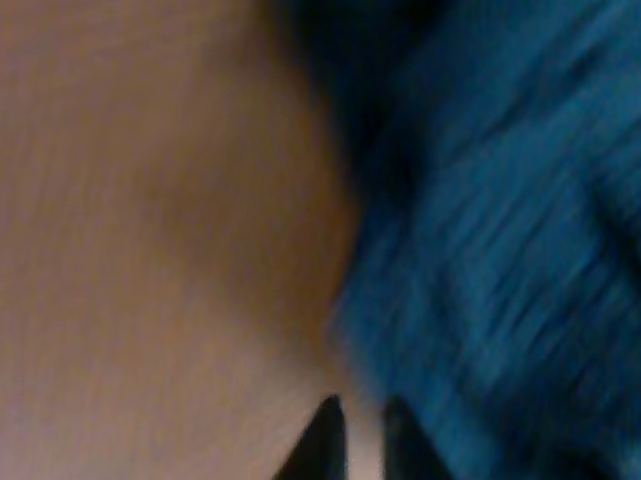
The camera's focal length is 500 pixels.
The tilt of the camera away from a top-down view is 18°.
